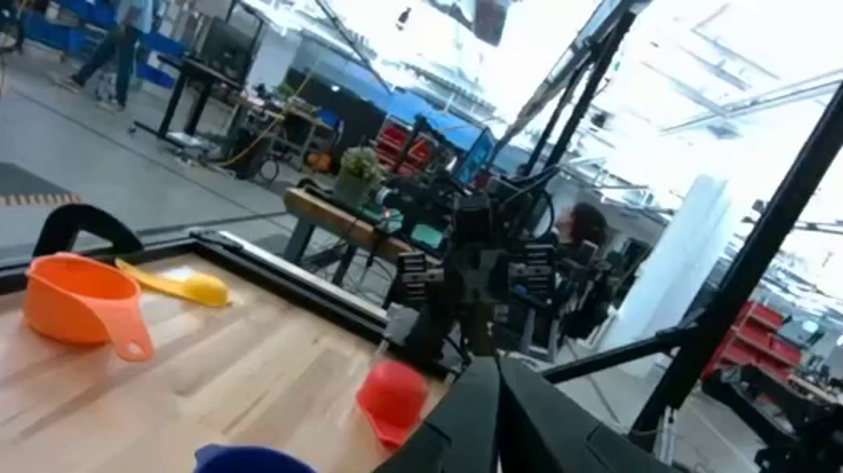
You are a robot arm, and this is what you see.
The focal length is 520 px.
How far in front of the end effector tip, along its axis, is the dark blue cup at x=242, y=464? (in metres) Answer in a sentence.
The dark blue cup at x=242, y=464 lies ahead of the gripper tips, along the gripper axis, by 0.170 m.
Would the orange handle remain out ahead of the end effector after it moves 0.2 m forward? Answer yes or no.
yes
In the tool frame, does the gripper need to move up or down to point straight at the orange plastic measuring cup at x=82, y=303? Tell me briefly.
Go down.
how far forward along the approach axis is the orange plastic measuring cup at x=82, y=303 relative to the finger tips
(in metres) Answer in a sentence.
The gripper's remaining advance to be level with the orange plastic measuring cup at x=82, y=303 is 0.280 m.
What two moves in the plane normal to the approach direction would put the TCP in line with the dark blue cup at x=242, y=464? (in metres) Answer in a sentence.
The alignment correction needed for the dark blue cup at x=242, y=464 in the gripper frame is 0.142 m to the left and 0.155 m down.
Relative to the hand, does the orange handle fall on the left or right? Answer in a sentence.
With the gripper as reference, the orange handle sits to the left.
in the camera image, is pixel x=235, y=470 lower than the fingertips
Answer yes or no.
Yes.
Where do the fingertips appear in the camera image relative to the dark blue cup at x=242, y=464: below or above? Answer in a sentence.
In the camera image, the fingertips are above the dark blue cup at x=242, y=464.
